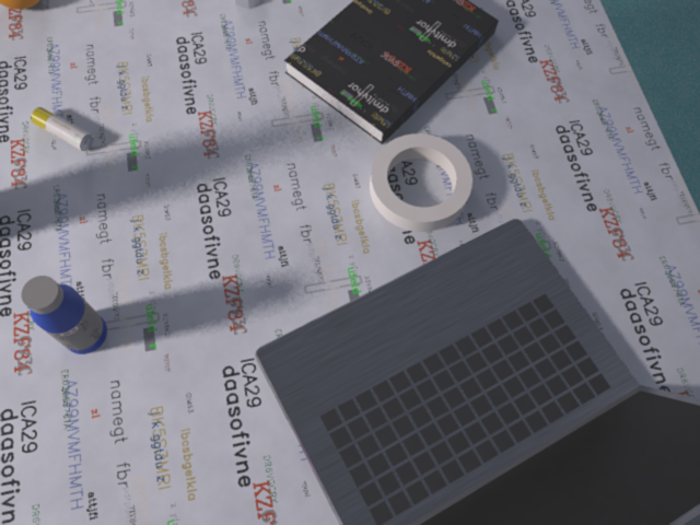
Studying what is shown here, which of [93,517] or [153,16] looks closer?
[93,517]

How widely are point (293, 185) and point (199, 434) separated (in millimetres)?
284

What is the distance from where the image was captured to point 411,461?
0.62 metres

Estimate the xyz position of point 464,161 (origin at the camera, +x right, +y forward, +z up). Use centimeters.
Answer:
(12.6, 73.4, 11.2)

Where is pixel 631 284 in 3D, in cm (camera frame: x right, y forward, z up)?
(30.0, 70.9, -2.4)

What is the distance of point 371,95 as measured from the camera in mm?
767

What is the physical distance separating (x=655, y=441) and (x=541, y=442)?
0.363ft

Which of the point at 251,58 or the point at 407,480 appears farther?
the point at 251,58

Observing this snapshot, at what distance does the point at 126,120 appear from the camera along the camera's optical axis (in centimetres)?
76.8

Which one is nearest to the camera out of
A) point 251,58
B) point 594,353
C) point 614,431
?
point 614,431

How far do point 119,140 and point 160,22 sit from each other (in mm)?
176

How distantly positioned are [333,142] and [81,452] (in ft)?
1.37

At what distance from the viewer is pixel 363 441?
62.2cm

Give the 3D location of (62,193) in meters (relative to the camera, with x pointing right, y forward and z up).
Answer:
(-0.314, 0.728, 0.076)

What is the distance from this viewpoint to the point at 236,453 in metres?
0.63

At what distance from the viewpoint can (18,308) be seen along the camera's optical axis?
2.211ft

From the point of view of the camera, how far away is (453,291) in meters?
0.69

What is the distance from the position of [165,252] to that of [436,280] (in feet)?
0.94

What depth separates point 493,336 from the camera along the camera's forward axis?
0.67 meters

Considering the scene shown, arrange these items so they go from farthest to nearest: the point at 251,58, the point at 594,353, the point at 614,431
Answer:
the point at 251,58 → the point at 594,353 → the point at 614,431

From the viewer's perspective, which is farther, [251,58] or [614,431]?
[251,58]

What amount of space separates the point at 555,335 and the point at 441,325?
115mm

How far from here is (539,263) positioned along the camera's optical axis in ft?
2.30
